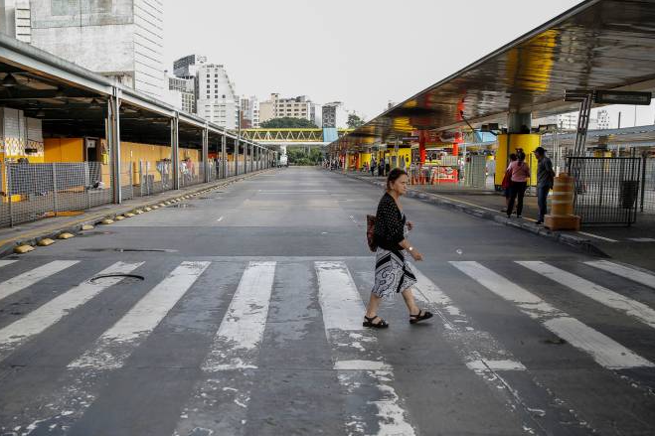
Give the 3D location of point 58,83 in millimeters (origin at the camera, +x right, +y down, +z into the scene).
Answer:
(-9360, -4662, 21110)

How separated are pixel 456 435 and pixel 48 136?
4023 cm

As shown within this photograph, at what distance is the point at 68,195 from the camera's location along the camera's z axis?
19714mm

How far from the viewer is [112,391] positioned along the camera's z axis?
497 cm

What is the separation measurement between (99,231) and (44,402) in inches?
460

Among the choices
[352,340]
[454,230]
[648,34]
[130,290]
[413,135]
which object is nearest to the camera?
[352,340]

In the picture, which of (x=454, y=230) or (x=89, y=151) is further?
(x=89, y=151)

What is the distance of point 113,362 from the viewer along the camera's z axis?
18.7 ft

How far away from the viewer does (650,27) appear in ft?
42.6

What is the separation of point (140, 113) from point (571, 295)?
2813cm

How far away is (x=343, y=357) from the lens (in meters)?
5.98

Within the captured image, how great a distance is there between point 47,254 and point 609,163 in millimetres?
14426

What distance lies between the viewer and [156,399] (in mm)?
4825

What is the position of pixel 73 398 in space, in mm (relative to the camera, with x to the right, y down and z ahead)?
(-2047, 1455, 4812)

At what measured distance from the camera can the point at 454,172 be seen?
4840 cm

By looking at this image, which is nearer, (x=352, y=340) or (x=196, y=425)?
(x=196, y=425)

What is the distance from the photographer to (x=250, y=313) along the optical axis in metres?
7.60

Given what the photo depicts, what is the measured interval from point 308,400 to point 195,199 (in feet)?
83.0

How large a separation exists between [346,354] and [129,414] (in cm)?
228

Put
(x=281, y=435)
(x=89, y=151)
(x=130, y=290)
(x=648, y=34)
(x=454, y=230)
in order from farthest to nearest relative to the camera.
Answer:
(x=89, y=151) > (x=454, y=230) > (x=648, y=34) > (x=130, y=290) > (x=281, y=435)

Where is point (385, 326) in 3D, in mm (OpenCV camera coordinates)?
(649, 1233, 7046)

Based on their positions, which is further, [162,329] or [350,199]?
[350,199]

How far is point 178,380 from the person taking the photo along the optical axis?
524cm
